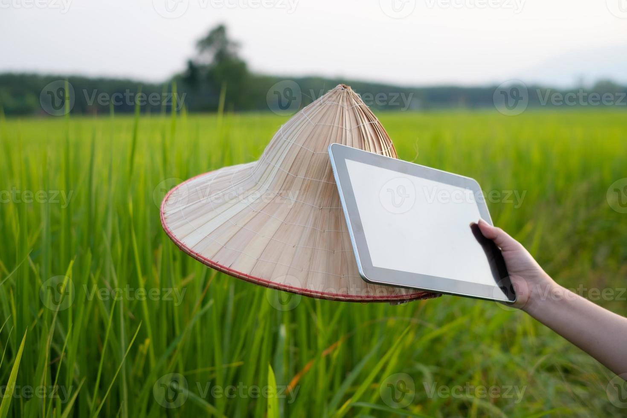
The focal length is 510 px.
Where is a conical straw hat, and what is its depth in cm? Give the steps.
Location: (285, 207)
Edges: (202, 262), (389, 137)
Size in pixels = sqrt((389 - 202)^2 + (262 - 137)^2) = 225 px
Real size: about 27.6 cm
Distance = focal length * real size / size in pixels = 510 * 27.6 / 225 = 62.6 cm
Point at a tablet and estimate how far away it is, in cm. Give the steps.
Location: (417, 226)
Edges: (329, 152), (515, 299)
Size in pixels = sqrt((515 - 329)^2 + (299 - 152)^2) = 237 px
Real size: about 31.0 cm
Distance = focal length * real size / size in pixels = 510 * 31.0 / 237 = 66.7 cm
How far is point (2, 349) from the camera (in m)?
0.903
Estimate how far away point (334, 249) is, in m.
0.600
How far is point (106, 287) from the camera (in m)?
0.987
